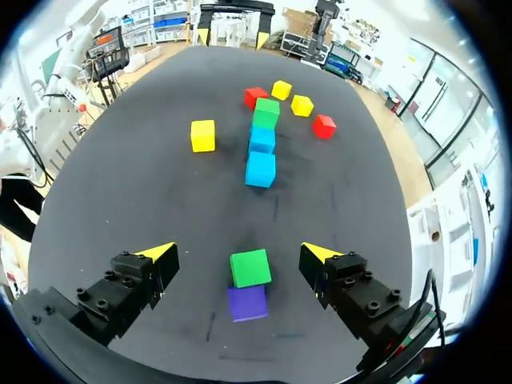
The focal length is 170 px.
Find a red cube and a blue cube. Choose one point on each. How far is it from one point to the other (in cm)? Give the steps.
Red cube: at (324, 127), depth ≈ 25.2 cm
Blue cube: at (260, 171), depth ≈ 18.2 cm
Offset across the image ≈ 14.5 cm
Depth offset = 25.2 − 18.2 = 7.0 cm
Total distance = √(offset across the image² + depth offset²) = √(14.5² + 7.0²) = 16.1 cm
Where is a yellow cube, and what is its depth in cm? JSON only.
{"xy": [203, 128], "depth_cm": 20.2}
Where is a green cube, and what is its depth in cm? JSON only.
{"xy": [250, 266], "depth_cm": 13.2}
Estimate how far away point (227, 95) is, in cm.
29.9
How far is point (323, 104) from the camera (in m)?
0.34
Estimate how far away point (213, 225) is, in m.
0.17
